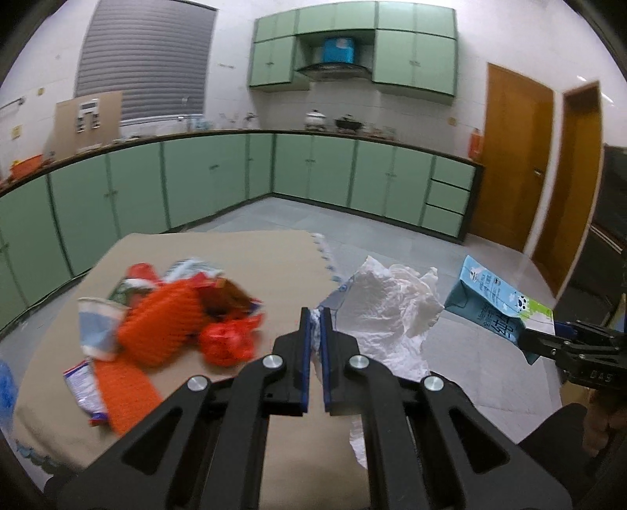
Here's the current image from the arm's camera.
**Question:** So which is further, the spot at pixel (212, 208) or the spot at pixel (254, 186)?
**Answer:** the spot at pixel (254, 186)

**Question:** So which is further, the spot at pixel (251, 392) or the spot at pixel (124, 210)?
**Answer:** the spot at pixel (124, 210)

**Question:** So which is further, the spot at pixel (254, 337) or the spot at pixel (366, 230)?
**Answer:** the spot at pixel (366, 230)

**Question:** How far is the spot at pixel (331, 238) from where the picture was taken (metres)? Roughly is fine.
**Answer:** 1.9 m

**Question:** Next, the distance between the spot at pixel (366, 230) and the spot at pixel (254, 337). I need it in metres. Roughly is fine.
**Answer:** 1.9 m

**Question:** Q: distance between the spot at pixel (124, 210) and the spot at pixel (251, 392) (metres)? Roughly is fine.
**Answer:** 1.8 m

